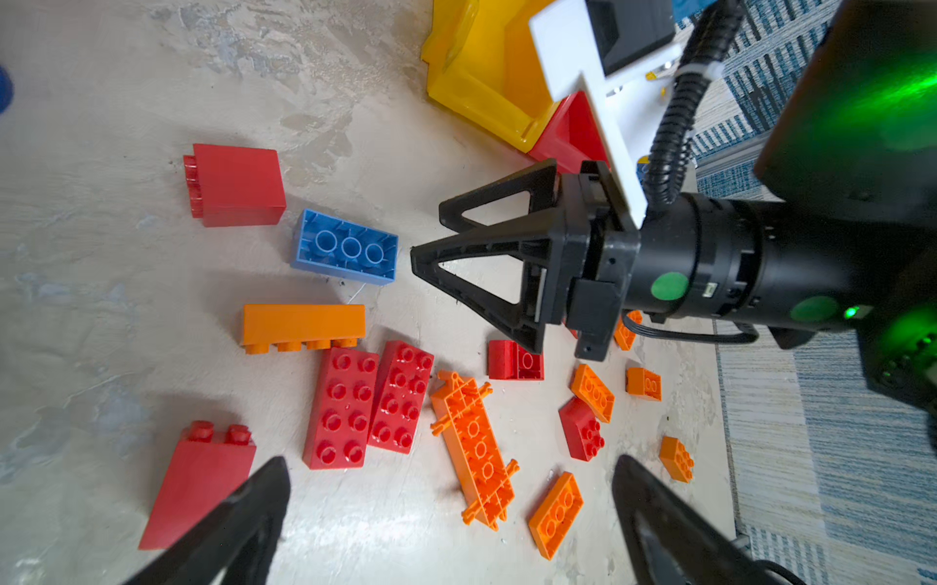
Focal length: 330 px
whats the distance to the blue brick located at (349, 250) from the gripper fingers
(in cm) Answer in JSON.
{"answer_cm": 15.8}
